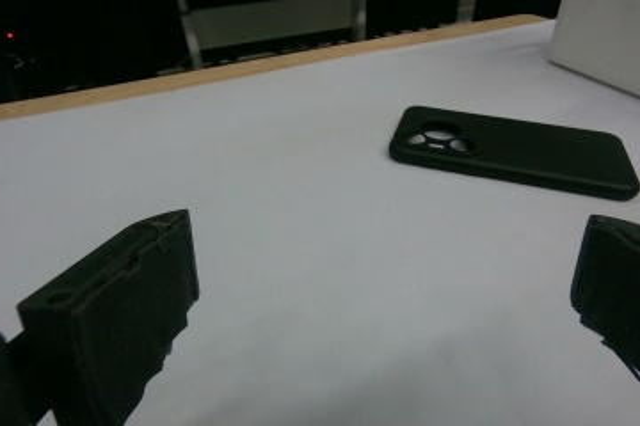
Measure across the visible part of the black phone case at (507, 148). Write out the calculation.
Actual span ≈ 16.0 cm
Edge pixels: (398, 129), (632, 170)
Apparent span = √((632 - 398)² + (170 - 129)²) = 238 px
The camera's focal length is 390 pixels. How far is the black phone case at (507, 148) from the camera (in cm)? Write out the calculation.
Distance from the camera = focal length · actual span / apparent span = 390 · 16.0 / 238 = 26.2 cm
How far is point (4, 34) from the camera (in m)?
1.51
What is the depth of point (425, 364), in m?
0.16
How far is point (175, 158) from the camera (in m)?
0.28
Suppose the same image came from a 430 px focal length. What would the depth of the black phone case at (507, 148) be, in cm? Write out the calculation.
Distance from the camera = focal length · actual span / apparent span = 430 · 16.0 / 238 = 28.9 cm
